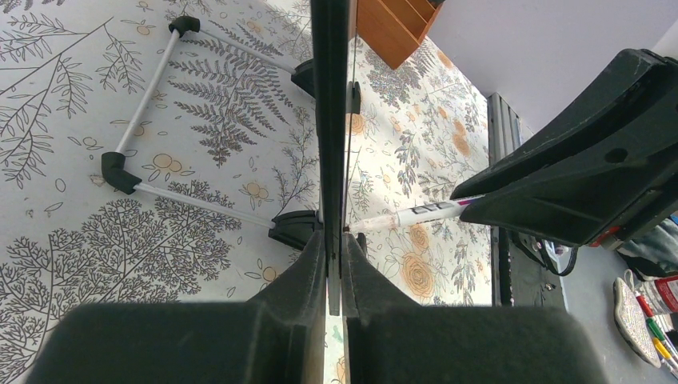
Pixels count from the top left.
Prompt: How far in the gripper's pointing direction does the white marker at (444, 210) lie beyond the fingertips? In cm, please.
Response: 4.1 centimetres

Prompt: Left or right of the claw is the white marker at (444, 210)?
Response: Right

